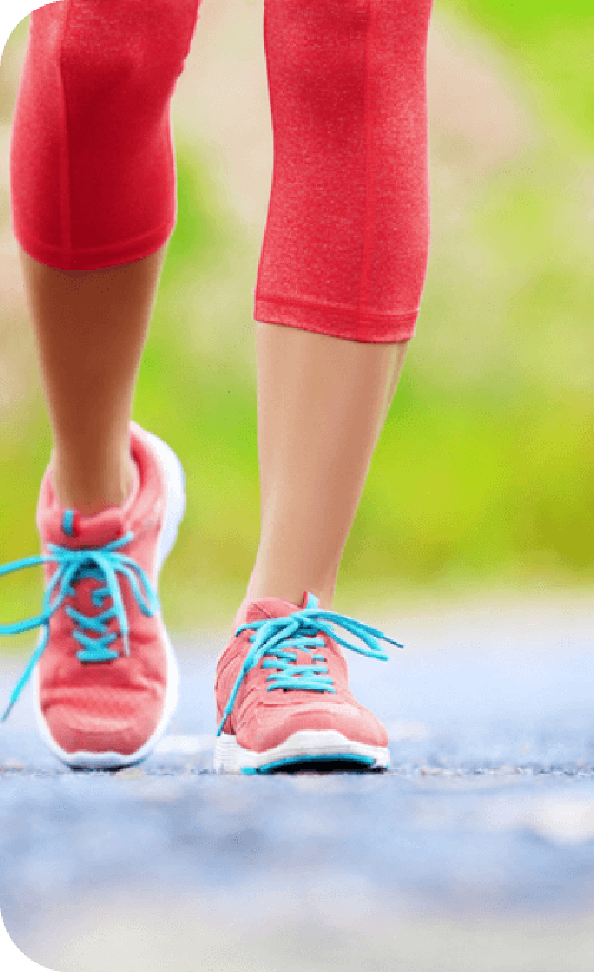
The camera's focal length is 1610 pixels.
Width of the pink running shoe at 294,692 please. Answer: Roughly 0.102 metres.
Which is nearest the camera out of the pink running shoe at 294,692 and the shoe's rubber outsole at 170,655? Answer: The pink running shoe.
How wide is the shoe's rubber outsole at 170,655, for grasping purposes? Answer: Roughly 0.100 metres.
